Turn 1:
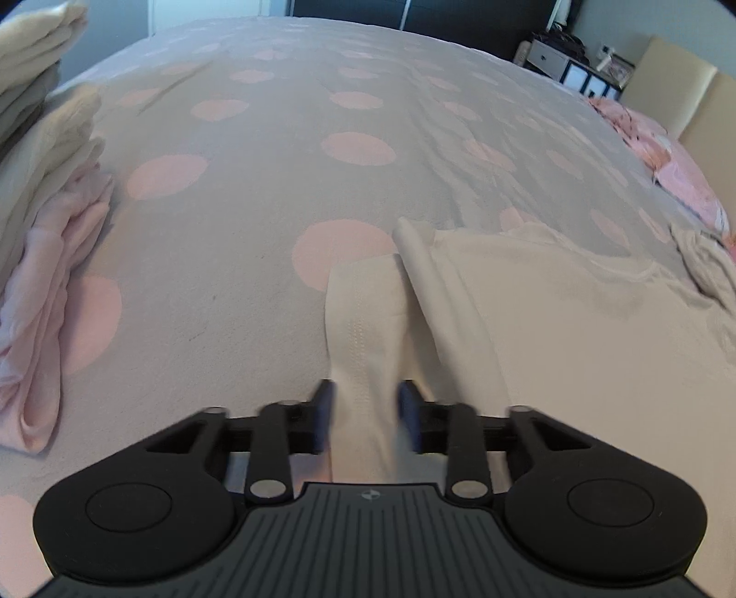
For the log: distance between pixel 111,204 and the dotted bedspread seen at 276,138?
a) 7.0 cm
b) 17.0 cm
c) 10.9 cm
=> b)
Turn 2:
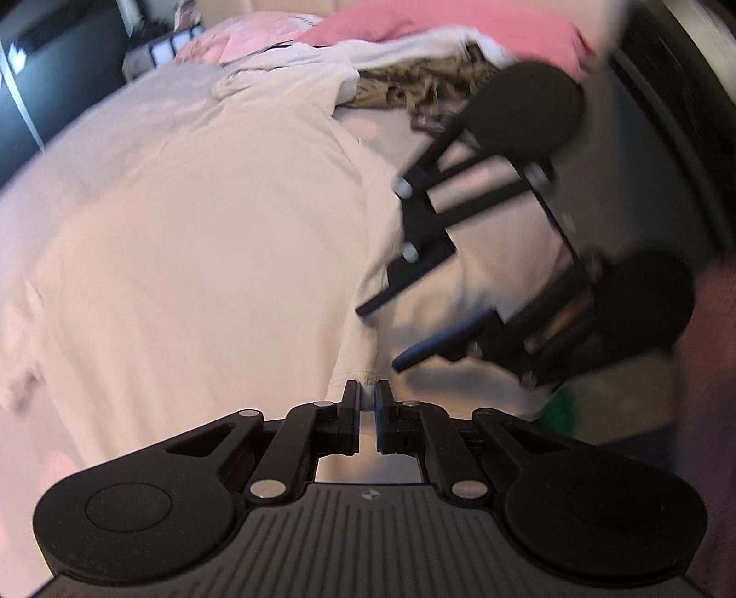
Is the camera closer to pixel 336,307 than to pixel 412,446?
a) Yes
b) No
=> b)
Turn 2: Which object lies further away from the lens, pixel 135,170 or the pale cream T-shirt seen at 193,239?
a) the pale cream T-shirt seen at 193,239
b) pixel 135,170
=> b)
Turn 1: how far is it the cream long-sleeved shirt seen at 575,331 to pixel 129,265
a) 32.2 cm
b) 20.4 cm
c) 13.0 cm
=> a)
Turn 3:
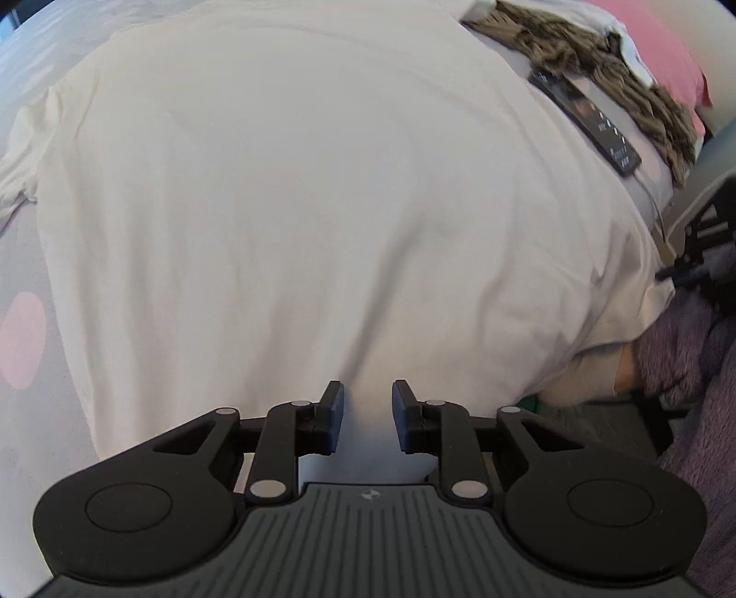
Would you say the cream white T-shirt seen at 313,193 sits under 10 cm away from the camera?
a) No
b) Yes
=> a)
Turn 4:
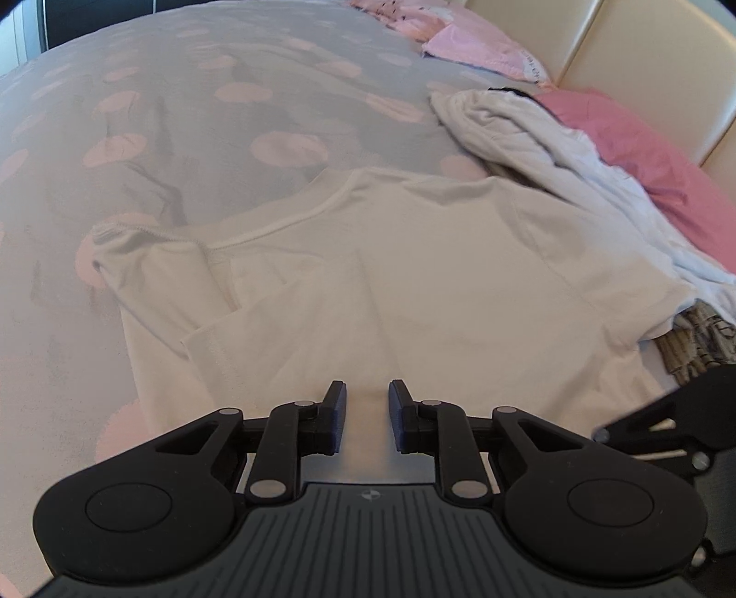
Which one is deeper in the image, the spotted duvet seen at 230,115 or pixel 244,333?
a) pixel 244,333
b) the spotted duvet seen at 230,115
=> b)
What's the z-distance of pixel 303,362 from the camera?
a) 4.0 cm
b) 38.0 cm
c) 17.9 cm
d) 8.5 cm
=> c)
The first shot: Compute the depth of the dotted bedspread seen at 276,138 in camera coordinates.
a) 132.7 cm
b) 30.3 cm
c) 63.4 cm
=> b)
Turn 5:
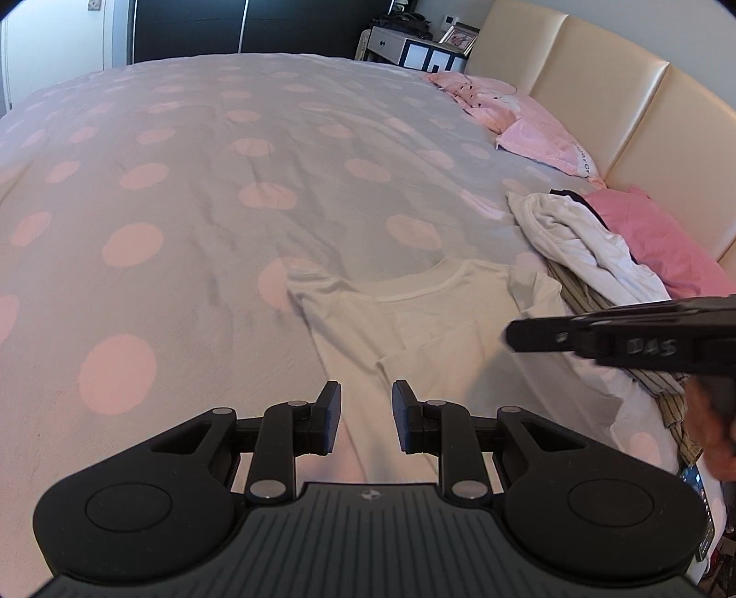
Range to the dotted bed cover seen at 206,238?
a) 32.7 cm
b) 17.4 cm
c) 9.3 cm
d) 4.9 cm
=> a)
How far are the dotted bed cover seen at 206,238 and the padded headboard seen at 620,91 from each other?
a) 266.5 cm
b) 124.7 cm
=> b)
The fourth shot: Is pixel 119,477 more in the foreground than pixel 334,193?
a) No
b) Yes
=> b)
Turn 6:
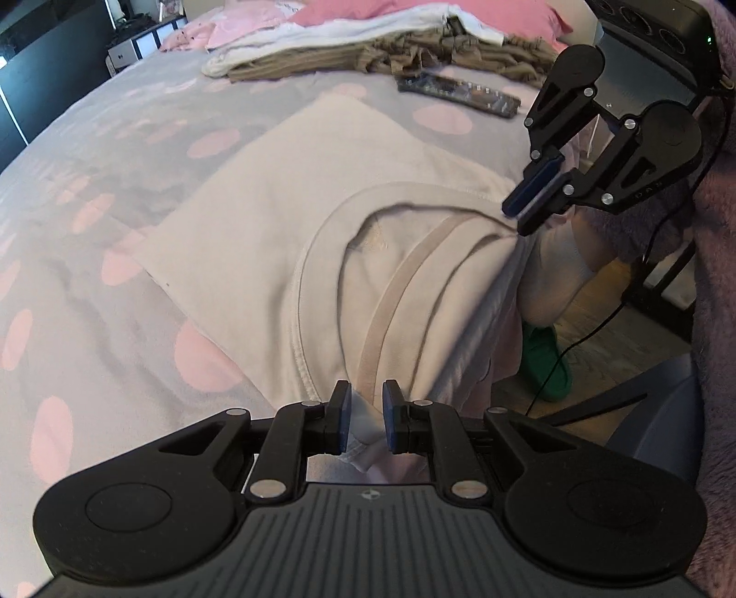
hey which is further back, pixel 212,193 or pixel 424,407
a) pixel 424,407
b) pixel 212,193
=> b)
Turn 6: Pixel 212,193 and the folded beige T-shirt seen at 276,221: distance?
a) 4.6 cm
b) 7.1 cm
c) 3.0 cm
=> b)
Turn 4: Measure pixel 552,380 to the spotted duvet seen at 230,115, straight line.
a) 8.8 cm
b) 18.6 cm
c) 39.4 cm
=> c)
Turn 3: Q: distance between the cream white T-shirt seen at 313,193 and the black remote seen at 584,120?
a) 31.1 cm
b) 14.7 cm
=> a)
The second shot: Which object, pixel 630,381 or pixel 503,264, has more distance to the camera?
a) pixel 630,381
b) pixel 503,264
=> a)
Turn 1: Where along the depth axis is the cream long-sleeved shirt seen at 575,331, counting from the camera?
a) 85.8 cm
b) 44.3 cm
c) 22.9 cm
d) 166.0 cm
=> c)
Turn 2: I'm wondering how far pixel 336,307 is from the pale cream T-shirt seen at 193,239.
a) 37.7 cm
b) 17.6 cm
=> b)
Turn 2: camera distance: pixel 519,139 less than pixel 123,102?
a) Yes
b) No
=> a)
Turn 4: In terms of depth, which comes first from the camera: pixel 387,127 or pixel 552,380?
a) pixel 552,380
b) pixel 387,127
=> a)
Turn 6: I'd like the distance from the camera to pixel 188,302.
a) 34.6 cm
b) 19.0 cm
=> b)
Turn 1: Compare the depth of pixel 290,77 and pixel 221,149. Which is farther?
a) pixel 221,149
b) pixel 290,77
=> b)
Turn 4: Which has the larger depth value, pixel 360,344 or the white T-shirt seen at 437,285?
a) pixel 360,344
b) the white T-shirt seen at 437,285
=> b)
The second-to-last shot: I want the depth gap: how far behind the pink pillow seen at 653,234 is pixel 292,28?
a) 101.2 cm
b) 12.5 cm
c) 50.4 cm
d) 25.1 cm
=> a)
